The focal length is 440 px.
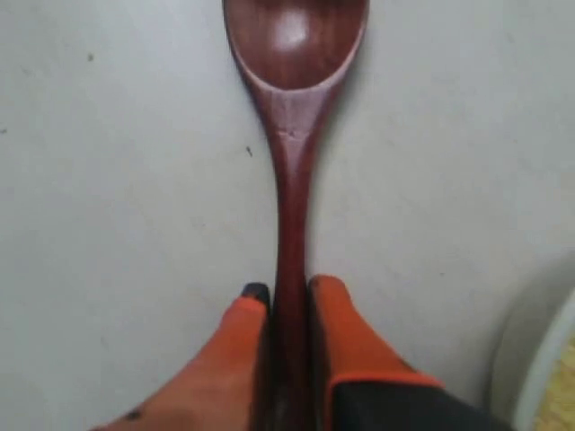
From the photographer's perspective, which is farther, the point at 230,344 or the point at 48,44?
the point at 48,44

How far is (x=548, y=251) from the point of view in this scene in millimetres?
133

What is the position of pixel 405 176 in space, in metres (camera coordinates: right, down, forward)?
(0.036, -0.006, 0.133)

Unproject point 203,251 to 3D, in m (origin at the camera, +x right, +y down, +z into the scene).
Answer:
(-0.025, 0.017, 0.135)

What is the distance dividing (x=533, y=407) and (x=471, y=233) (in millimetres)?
55

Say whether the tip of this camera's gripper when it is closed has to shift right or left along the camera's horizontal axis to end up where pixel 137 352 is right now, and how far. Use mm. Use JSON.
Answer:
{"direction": "left", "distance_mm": 47}

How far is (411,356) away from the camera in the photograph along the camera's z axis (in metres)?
0.132

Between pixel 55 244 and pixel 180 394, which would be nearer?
pixel 180 394

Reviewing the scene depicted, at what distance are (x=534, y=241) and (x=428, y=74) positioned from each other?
0.059m

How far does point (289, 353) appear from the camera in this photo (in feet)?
0.368

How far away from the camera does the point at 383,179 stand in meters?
0.133

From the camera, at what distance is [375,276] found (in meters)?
0.133

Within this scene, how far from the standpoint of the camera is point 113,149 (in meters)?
0.134

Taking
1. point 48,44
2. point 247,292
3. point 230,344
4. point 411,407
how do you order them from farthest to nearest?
point 48,44 > point 247,292 > point 230,344 > point 411,407

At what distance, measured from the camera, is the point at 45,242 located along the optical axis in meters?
0.133

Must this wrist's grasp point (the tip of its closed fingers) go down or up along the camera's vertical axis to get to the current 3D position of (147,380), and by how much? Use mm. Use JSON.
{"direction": "down", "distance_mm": 22}

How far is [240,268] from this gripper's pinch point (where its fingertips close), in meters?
0.025

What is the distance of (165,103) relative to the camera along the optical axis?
13.4cm

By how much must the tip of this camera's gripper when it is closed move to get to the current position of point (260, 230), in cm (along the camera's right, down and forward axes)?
(-1.0, -2.4, 1.5)

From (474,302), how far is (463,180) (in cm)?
3.6

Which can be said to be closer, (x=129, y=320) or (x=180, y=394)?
(x=180, y=394)

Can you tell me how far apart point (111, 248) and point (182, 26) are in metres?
0.070

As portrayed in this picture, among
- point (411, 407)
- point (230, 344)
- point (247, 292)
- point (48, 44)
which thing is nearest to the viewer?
point (411, 407)

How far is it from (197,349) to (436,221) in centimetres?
8.2

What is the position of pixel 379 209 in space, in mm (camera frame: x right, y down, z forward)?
(28, 4, 133)

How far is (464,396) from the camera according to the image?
5.20 inches
